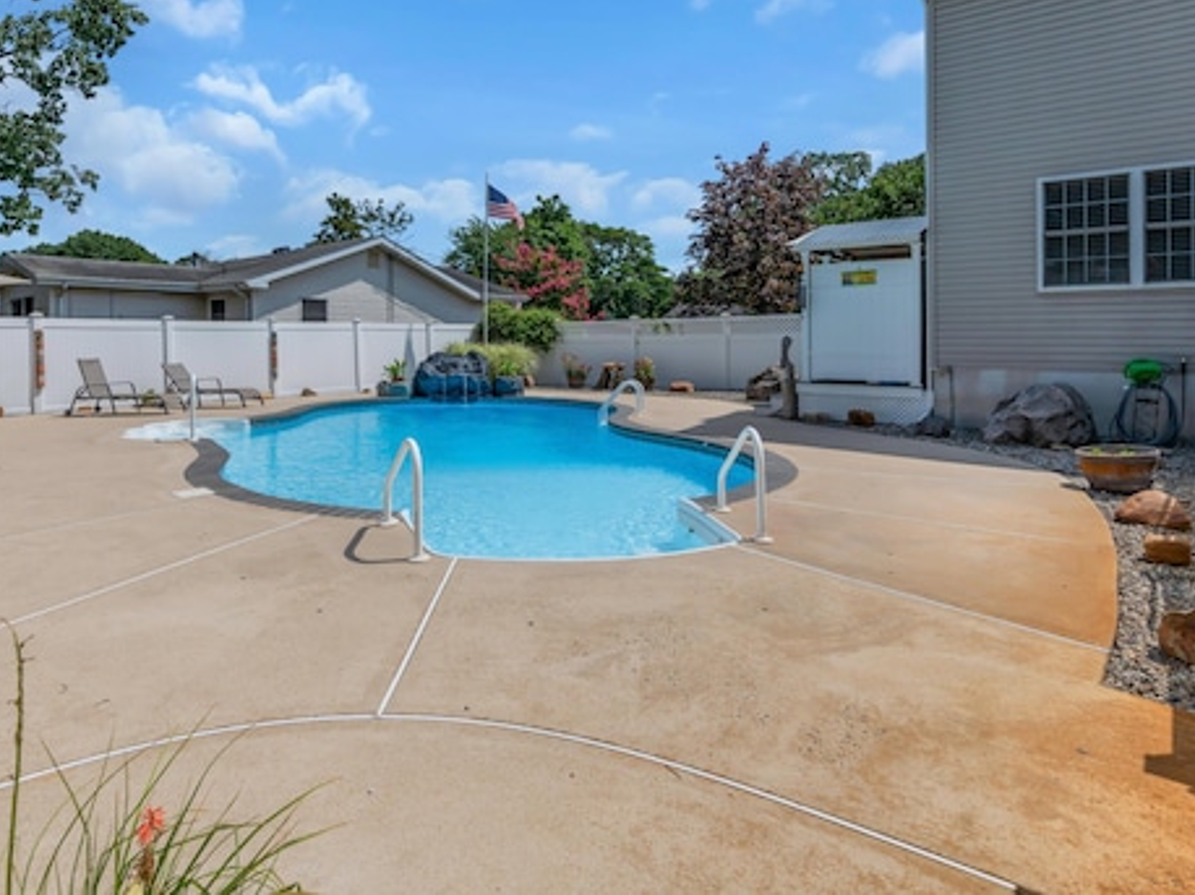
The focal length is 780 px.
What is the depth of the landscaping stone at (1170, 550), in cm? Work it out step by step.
Endpoints: (1142, 551), (1193, 552)
Real size ≈ 31.3 cm
Apparent size = √((1193 - 1142)² + (552 - 551)²) = 51 px
Depth = focal length · real size / apparent size = 780 · 31.3 / 51 = 478.7 cm
